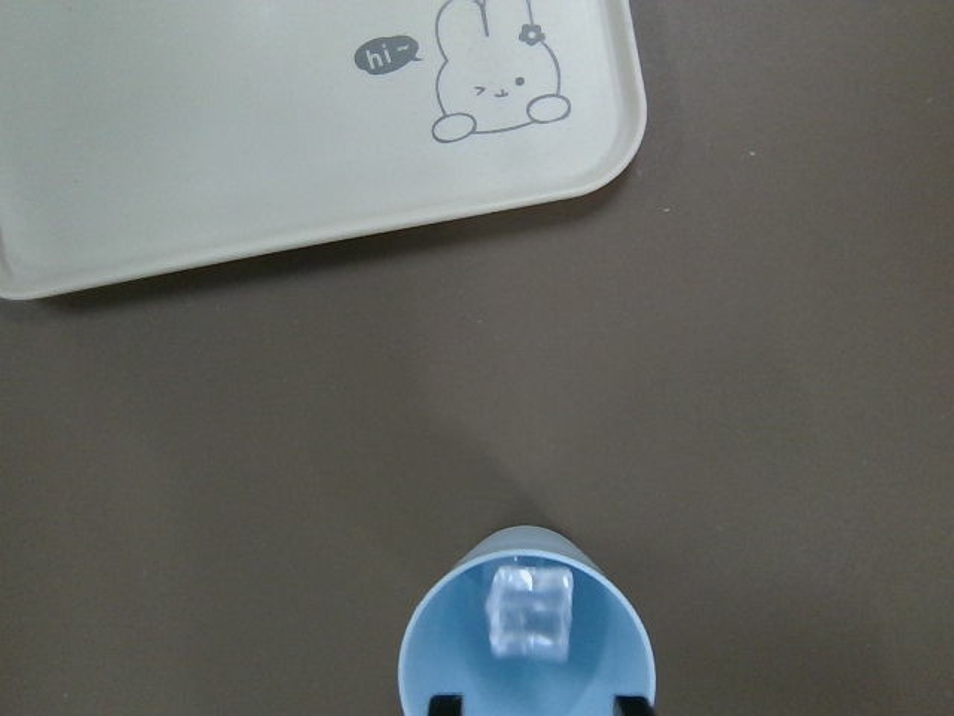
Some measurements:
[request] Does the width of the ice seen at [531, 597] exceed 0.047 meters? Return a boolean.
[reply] false
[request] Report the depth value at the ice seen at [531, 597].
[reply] Roughly 0.271 meters.
